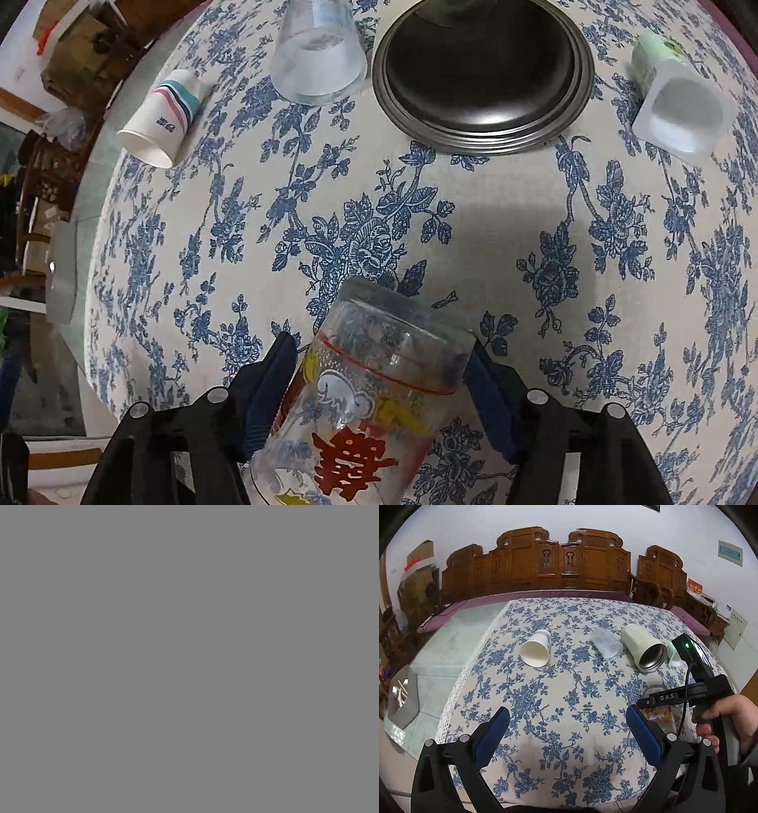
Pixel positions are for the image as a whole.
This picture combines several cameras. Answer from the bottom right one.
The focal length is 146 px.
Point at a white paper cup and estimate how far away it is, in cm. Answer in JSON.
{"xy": [537, 650], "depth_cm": 32.1}
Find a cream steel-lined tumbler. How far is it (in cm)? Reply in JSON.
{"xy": [644, 650], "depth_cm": 29.5}
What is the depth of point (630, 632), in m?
0.362
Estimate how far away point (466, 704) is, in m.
0.255
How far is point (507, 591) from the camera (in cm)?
120.2
